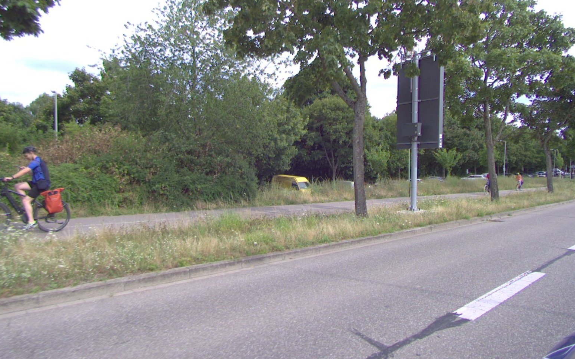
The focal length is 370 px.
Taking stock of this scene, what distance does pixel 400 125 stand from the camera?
14324mm

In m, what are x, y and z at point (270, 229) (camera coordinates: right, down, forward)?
(-0.39, 1.07, 8.12)

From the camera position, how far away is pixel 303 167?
4641cm

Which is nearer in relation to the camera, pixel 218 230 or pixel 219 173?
pixel 218 230

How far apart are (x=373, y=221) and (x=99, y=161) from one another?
875 cm

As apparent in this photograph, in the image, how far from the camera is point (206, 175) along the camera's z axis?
14502mm

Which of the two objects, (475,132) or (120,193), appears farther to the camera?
(475,132)

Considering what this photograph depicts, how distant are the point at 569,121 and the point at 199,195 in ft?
99.2

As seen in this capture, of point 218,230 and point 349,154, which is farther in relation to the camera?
point 349,154

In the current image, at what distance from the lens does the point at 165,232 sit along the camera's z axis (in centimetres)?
746

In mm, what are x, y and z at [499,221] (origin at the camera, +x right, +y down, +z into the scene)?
(7155, 1355, 13100)

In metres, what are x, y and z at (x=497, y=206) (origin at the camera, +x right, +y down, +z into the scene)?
(8.20, 1.02, 15.16)

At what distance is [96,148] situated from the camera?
12.5 metres

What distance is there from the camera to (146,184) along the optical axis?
1238 centimetres

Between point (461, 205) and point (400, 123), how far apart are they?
11.8ft

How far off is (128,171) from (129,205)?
1197 mm

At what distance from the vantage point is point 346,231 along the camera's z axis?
874 cm

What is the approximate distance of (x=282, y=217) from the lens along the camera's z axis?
10114 millimetres

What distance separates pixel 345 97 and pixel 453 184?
19.9 metres

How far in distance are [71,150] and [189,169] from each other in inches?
163

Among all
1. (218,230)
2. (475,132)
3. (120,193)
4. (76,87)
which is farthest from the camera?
(475,132)

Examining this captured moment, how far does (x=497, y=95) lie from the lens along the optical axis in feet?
74.5

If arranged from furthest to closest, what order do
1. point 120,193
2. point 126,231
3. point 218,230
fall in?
point 120,193
point 218,230
point 126,231
